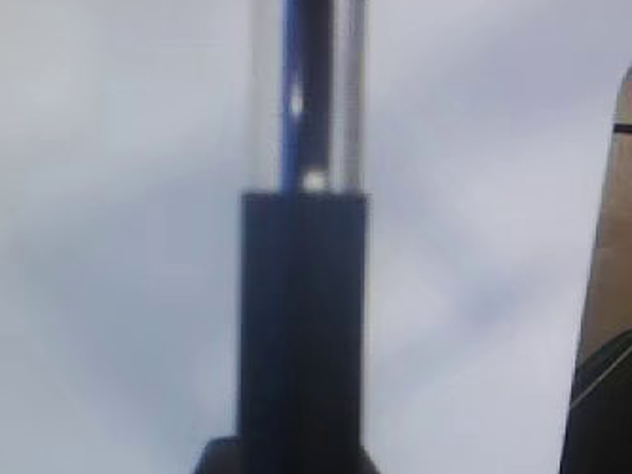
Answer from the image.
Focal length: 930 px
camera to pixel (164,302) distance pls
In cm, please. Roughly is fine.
The depth is 36 centimetres.
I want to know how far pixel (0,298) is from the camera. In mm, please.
About 365 millimetres.
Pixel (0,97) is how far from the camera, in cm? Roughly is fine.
I'd estimate 40 centimetres.
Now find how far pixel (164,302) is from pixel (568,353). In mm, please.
My estimate is 154 millimetres.
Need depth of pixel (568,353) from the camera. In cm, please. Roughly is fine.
Somewhere near 35 centimetres.
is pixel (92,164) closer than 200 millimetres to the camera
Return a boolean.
false
